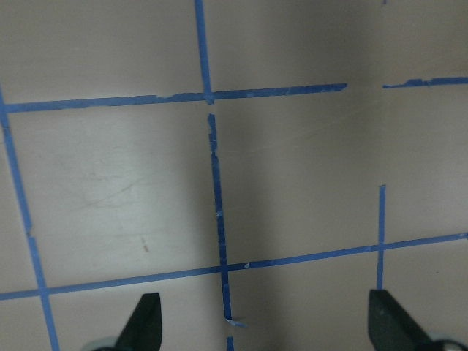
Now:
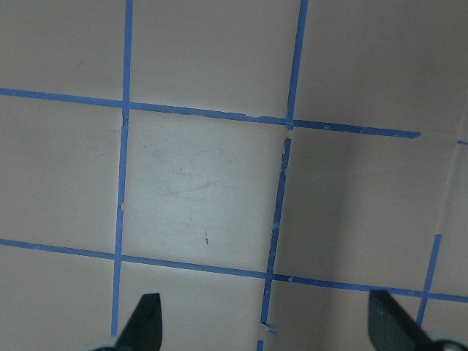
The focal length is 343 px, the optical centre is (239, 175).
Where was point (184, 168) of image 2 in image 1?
[98, 172]
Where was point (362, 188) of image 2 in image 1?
[301, 153]
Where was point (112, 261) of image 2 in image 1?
[38, 298]
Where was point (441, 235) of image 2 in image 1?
[385, 185]
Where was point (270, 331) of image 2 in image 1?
[237, 325]
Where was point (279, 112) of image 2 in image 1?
[194, 86]
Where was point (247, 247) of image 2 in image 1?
[192, 244]
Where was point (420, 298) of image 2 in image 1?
[376, 252]
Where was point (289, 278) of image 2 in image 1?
[245, 265]
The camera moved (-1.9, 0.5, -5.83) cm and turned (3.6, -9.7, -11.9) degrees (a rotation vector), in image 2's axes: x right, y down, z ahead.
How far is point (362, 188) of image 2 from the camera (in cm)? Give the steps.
In image 1: (301, 153)
Lens distortion: small
With the camera's turn undone = (301, 153) rotated by (-3.6, 9.7, 11.9) degrees = (364, 194)
Disparity in y = 194 - 188 = 6 px, too small to triangulate
Depth: about 49.7 cm
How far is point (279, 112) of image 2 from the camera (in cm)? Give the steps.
In image 1: (194, 86)
Lens distortion: small
With the camera's turn undone = (194, 86) rotated by (-3.6, 9.7, 11.9) degrees = (269, 108)
Disparity in x = 269 - 279 = -10 px
Pixels from centre = 269 - 239 = 30 px
Depth = (focal length * move right - pixels from centre * move ahead) / disparity = (343 * (-1.9) - 30 * (-5.83)) / (-10) = (-651.7 - (-174.9)) / (-10) = -476.8 / (-10) = 47.7 cm
